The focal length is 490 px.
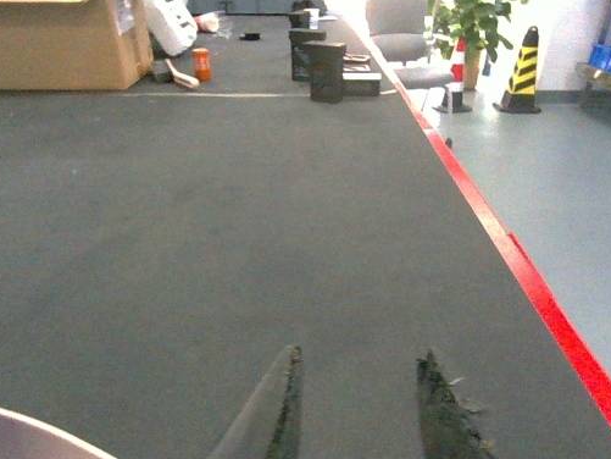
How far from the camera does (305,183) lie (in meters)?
0.827

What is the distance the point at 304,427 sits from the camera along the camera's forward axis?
386mm

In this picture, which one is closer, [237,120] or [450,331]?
[450,331]

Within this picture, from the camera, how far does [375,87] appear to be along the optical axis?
4.217 feet

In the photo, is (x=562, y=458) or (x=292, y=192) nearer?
(x=562, y=458)

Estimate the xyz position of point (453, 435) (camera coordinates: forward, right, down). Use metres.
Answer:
(0.076, 0.024, 0.033)

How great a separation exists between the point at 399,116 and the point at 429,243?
0.556 m

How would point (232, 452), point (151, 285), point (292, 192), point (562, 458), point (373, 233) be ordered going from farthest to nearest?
1. point (292, 192)
2. point (373, 233)
3. point (151, 285)
4. point (562, 458)
5. point (232, 452)

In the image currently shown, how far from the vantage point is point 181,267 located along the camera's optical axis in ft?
1.976

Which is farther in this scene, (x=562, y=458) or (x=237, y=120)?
(x=237, y=120)

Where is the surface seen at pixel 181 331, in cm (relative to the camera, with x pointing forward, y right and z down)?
(49.4, -12.7, 10.5)

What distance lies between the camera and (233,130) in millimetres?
1067

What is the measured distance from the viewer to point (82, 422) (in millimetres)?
394

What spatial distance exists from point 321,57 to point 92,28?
600mm

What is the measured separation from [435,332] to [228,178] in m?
0.478

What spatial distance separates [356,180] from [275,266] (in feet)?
0.961

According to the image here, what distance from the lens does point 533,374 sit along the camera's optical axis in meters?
0.441

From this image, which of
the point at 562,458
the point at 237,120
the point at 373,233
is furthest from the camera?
the point at 237,120

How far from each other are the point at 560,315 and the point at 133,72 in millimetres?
1298

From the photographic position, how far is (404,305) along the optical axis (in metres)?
0.534

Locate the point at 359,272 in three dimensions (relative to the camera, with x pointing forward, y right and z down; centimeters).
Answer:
(59.2, 6.5, 5.4)

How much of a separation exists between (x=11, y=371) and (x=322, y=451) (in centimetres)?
30.0

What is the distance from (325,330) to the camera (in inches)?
19.57
